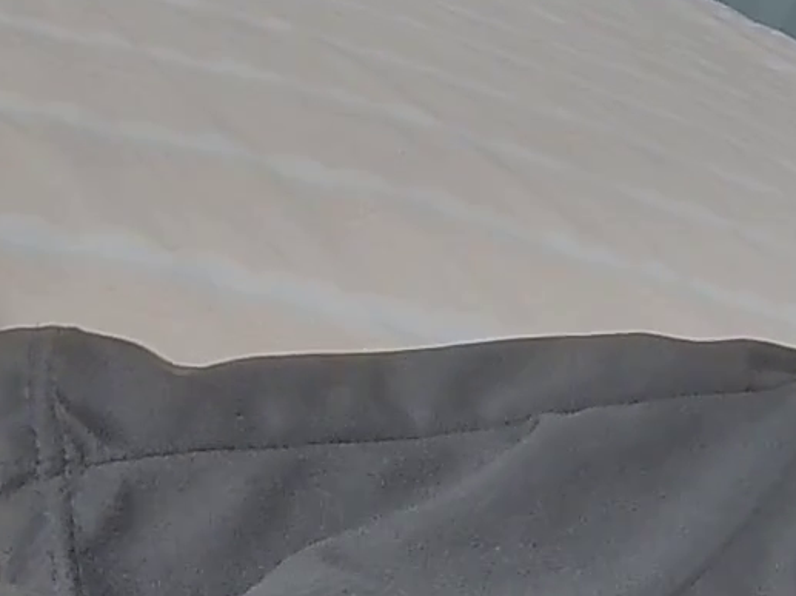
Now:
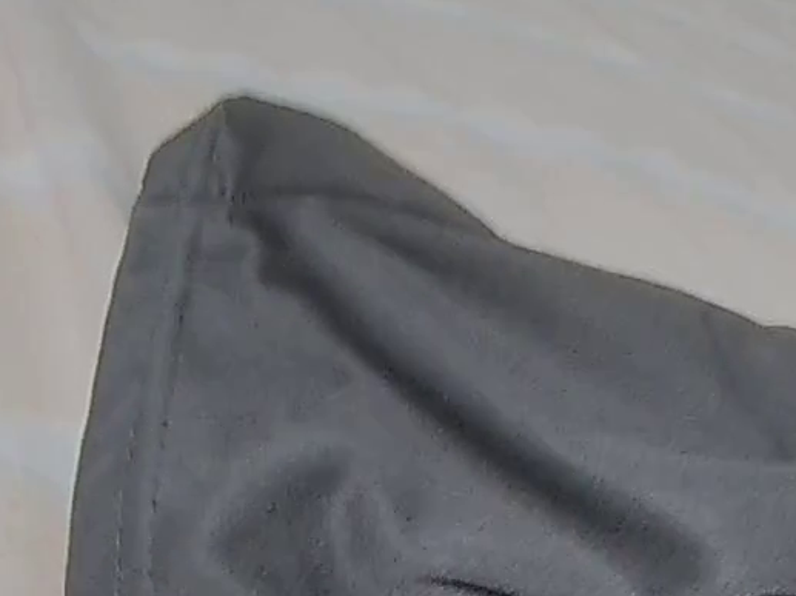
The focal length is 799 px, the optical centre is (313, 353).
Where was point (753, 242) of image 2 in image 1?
[516, 260]
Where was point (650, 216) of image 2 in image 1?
[420, 237]
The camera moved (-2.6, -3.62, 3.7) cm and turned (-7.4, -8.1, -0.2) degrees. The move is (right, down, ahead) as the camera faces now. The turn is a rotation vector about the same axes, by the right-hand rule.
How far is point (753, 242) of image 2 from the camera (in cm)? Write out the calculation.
In image 1: (516, 260)
Lens distortion: too large to triangulate
Depth ~ 24.4 cm
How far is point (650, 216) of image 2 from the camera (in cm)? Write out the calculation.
In image 1: (420, 237)
Lens distortion: too large to triangulate
Depth ~ 23.9 cm
